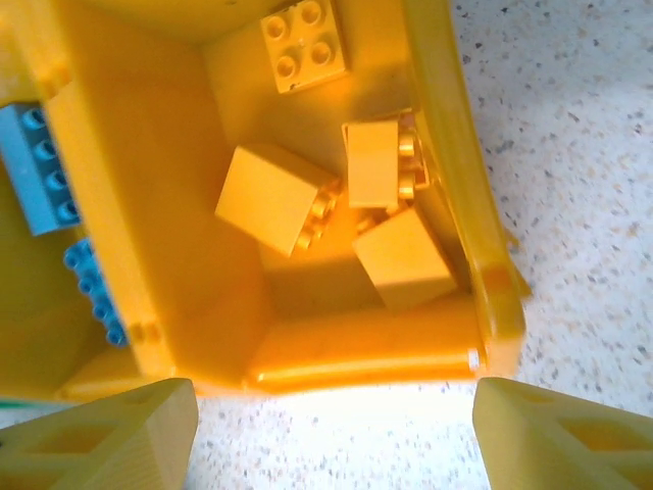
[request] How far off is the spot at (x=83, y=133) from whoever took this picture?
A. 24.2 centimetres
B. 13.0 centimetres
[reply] B. 13.0 centimetres
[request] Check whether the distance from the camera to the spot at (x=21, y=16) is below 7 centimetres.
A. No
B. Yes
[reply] A. No
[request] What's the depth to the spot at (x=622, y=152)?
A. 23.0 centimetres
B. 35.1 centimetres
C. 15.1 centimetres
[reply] C. 15.1 centimetres
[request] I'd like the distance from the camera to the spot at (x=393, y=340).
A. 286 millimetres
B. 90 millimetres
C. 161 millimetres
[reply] C. 161 millimetres
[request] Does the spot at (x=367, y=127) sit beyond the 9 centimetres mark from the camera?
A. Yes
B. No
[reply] A. Yes
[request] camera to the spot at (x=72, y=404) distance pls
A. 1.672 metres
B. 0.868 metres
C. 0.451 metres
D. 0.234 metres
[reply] D. 0.234 metres
